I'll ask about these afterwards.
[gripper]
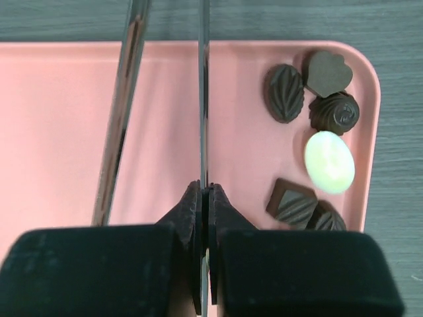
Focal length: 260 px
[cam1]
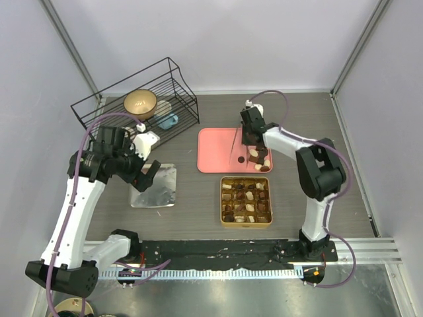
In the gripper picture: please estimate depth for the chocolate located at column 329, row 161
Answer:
Approx. 15.3 cm.
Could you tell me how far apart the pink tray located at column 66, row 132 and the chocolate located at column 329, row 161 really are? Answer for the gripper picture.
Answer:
Approx. 17.2 cm.
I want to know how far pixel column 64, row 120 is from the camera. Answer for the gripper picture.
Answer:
Approx. 17.4 cm.
